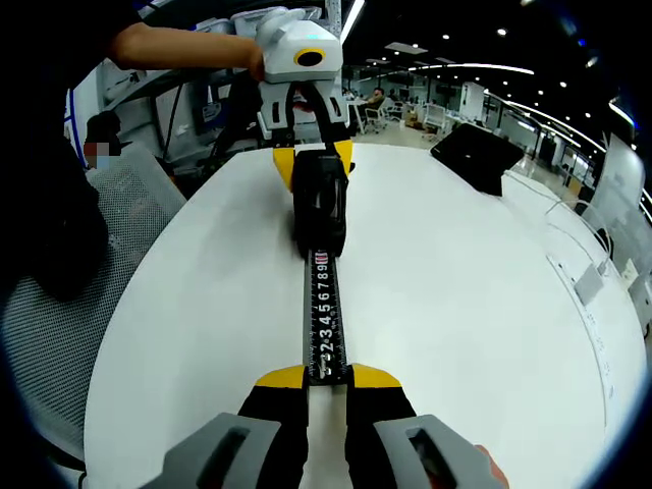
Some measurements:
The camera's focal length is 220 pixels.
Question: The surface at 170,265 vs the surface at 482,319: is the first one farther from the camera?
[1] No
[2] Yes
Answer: 2

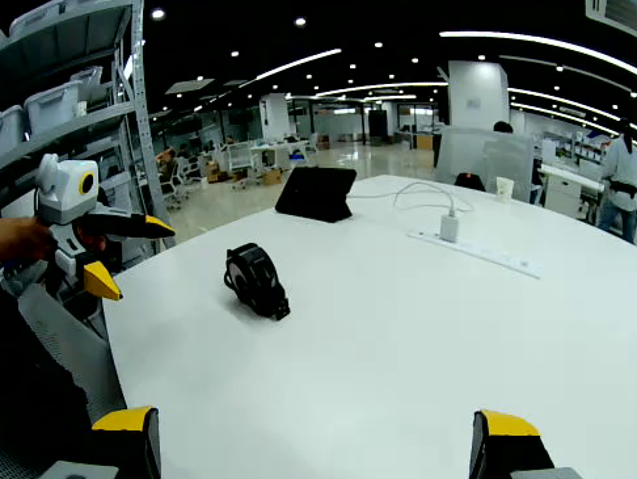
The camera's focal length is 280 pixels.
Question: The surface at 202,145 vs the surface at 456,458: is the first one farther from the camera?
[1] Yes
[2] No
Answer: 1

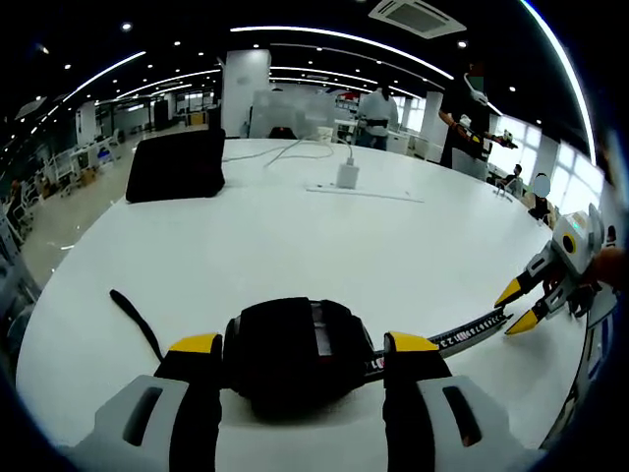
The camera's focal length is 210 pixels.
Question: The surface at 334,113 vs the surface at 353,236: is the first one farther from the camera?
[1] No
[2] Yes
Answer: 2

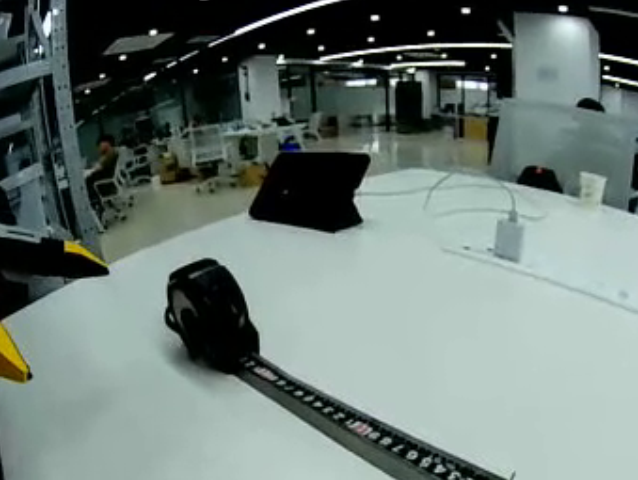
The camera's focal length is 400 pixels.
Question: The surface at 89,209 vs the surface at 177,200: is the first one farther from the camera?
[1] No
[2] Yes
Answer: 1

